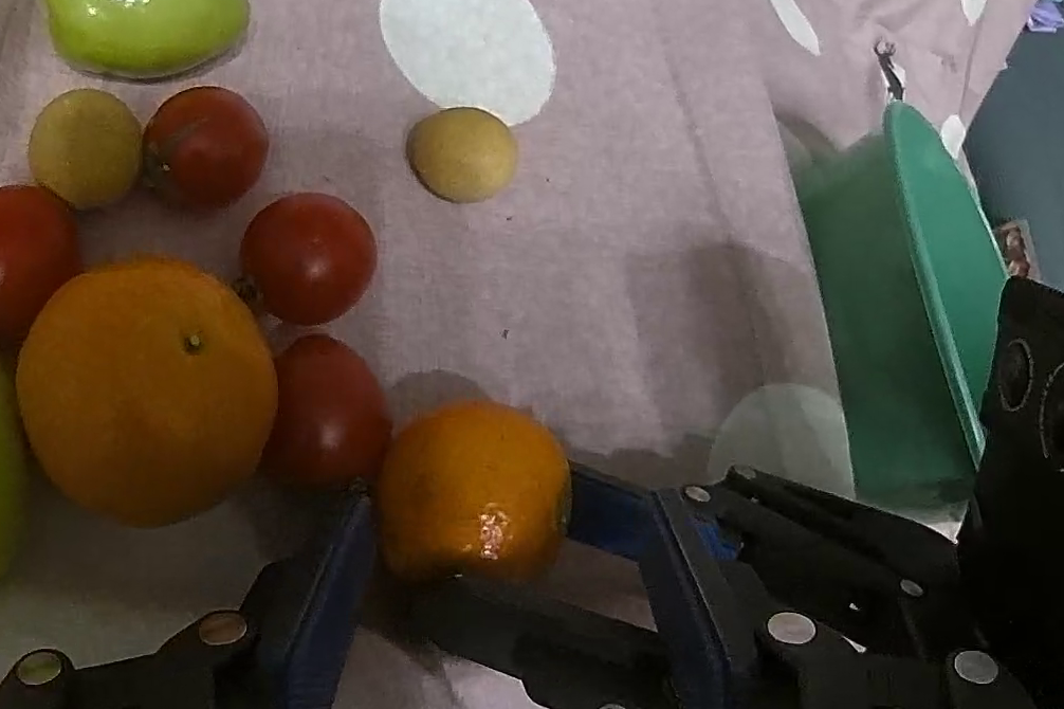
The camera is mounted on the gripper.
[request] If you crop this photo from the top edge downward, is the orange at x=147, y=393 the last of the two to be cut away, compared with the small tan fruit at x=464, y=153?
[reply] yes
[request] To narrow the gap between the small tan fruit at x=464, y=153 and the orange at x=147, y=393 by nudging only the orange at x=147, y=393, which side of the orange at x=147, y=393 do you touch, left or right, in the camera's view?
[reply] left
[request] Suppose two copies of the green bowl at x=912, y=273 slid sideways at the same speed in opposite directions. Which way, right or left, is the one that exits the photo last going?
[reply] left
[request] Is it correct to say that the small tan fruit at x=464, y=153 sits farther from the camera than the orange at x=147, y=393?
[reply] yes
[request] With the camera looking straight north, which compass direction, east or west, leads from the orange at x=147, y=393 toward the small tan fruit at x=464, y=153?
[reply] east
